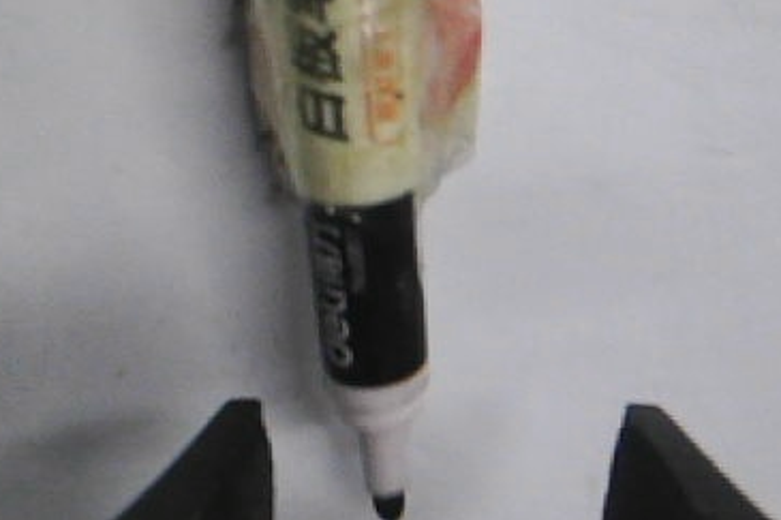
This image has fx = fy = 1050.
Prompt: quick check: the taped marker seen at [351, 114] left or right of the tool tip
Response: Should be left.

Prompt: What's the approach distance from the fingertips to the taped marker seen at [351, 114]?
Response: 19 millimetres.

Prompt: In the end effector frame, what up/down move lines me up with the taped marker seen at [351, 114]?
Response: Go 36 millimetres up.

